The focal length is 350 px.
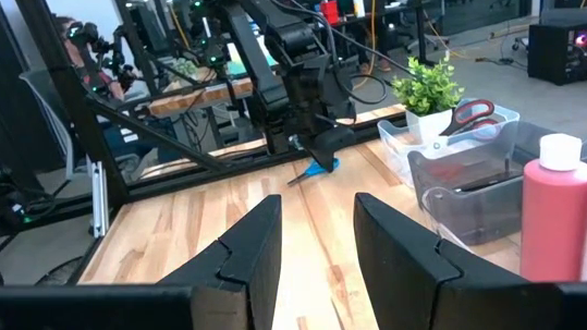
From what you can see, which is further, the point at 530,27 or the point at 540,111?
the point at 530,27

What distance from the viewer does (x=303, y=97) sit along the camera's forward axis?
0.595 m

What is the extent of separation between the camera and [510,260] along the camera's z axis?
16.13 inches

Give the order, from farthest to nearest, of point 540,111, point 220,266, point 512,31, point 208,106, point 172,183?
point 512,31 → point 540,111 → point 208,106 → point 172,183 → point 220,266

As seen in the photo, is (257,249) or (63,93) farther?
(63,93)

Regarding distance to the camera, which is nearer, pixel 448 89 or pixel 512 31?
pixel 448 89

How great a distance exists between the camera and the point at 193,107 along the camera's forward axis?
1.758 meters

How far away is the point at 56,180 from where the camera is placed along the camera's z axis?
3371 millimetres

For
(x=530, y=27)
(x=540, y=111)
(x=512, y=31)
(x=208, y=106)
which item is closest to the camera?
(x=208, y=106)

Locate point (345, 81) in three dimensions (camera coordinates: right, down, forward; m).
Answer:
(0.084, -0.134, 0.566)

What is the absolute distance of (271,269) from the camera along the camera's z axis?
8.3 centimetres

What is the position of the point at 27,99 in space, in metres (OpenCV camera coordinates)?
(-2.542, -0.624, 3.328)

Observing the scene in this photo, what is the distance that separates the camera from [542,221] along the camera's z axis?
0.311 meters

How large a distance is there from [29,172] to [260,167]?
362.9 cm

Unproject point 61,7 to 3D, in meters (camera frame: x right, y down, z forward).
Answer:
(-2.218, -1.509, 3.304)

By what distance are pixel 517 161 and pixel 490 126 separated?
7.1 centimetres

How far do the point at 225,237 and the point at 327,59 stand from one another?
1.698 feet

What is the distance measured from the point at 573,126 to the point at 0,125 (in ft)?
15.047

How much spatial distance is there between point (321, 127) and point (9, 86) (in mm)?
3858

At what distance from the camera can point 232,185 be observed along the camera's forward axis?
744 millimetres

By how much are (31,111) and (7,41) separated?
65.2 centimetres

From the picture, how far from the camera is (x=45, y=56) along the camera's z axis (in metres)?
0.642

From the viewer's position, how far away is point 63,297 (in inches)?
1.31
